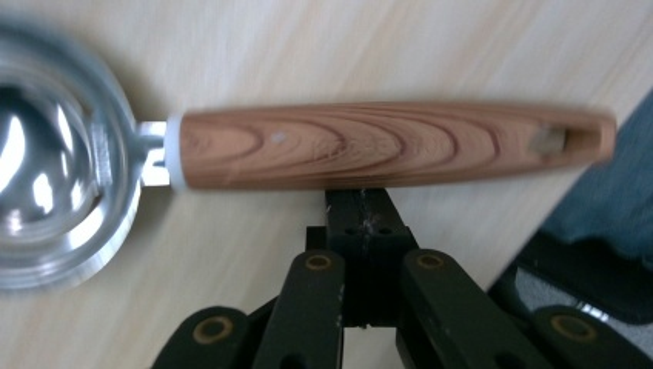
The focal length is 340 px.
> pos of the wood-grain handle relative to cam, x right, y down, z forward, in centimeters
[2.1, -1.3, 11.8]
